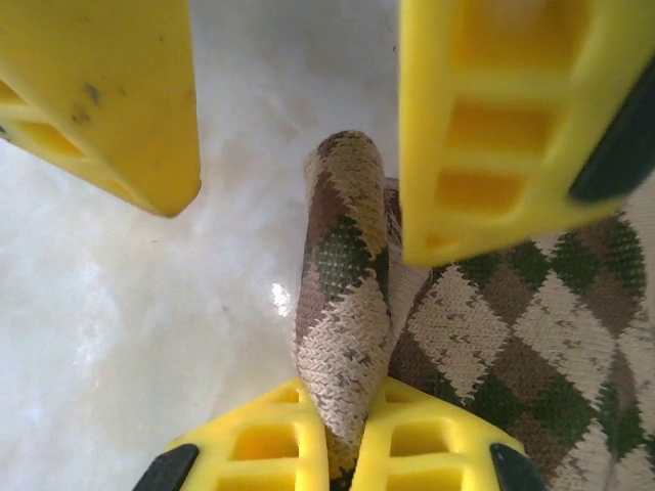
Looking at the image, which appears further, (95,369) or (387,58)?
(387,58)

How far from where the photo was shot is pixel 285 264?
11.5 centimetres

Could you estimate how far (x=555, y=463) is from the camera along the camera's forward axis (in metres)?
0.09

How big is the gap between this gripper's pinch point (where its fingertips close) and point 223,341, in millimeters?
34

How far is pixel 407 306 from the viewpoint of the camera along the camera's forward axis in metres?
0.10

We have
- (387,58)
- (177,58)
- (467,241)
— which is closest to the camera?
(467,241)

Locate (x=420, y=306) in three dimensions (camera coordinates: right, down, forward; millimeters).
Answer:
(24, 15, 106)

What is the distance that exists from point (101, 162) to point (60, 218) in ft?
0.17

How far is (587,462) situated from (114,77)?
130mm

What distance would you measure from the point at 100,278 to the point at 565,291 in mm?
126

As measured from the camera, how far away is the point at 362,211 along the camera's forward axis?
0.08 meters

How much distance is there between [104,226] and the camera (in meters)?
0.11

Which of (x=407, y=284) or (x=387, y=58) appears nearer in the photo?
(x=407, y=284)

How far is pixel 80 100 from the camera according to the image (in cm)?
6.8

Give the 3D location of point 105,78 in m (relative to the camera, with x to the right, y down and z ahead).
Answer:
(-0.040, -0.031, 0.071)

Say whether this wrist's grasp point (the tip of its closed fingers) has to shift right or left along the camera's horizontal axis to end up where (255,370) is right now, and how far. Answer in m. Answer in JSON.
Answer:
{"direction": "left", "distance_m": 0.020}

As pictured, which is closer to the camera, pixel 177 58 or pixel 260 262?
pixel 177 58

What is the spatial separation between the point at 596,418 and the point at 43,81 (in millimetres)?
132

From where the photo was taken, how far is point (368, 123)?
0.423 feet

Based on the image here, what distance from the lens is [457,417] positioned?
0.232 ft

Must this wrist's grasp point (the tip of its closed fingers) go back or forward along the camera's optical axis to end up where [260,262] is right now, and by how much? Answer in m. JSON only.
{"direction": "forward", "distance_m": 0.021}

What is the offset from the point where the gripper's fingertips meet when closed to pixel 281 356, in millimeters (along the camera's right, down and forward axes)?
(-13, -7, 15)

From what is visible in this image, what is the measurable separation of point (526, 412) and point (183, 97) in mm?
110

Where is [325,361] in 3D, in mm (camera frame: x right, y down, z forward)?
(0, 20, 74)

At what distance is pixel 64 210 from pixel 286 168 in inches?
2.51

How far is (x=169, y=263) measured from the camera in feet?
0.37

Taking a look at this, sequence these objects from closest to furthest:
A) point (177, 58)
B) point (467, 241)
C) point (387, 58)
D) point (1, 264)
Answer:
point (467, 241) → point (177, 58) → point (1, 264) → point (387, 58)
